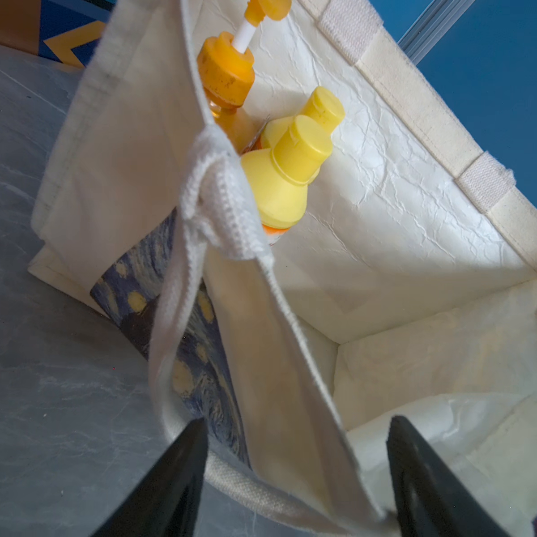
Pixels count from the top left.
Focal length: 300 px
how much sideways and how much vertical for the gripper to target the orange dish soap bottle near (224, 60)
It needs 4.5cm to the left and 10.8cm up.
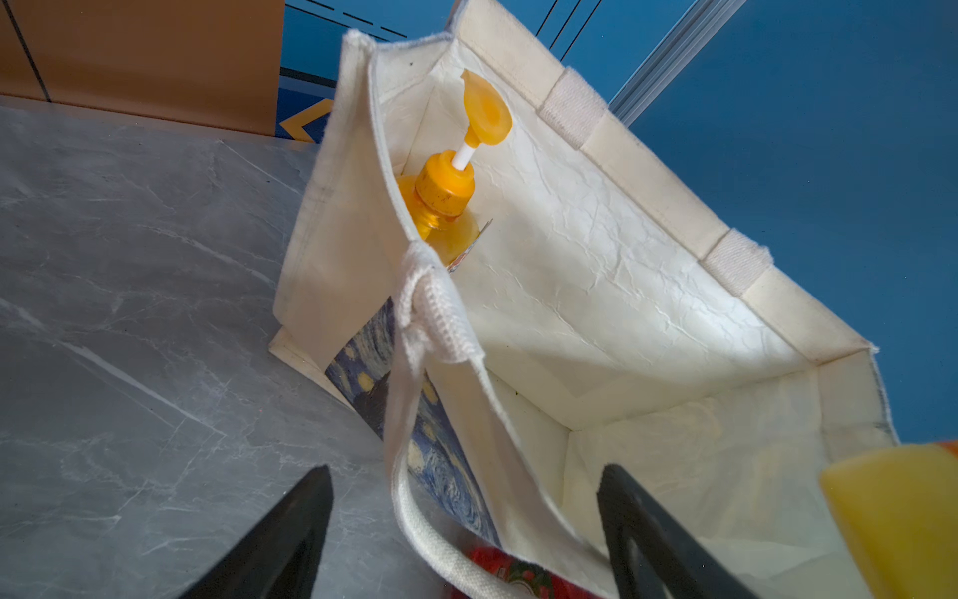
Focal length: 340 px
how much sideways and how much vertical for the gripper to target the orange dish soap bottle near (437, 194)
It needs 2.0cm to the left and 4.4cm up.
